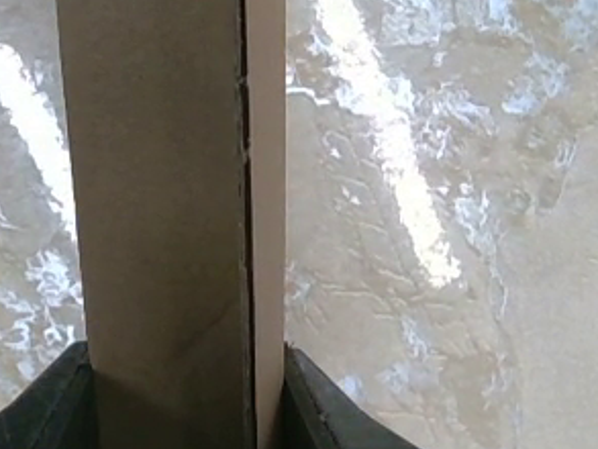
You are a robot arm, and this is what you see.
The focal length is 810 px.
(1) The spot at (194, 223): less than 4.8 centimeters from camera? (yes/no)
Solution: No
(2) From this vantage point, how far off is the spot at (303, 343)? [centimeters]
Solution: 27.0 centimeters
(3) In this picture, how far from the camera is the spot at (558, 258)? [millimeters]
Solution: 272 millimeters
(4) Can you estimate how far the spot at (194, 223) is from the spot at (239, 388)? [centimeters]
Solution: 2.6 centimeters
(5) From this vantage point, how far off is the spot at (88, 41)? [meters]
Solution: 0.110 meters
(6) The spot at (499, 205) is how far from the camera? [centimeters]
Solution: 26.5 centimeters
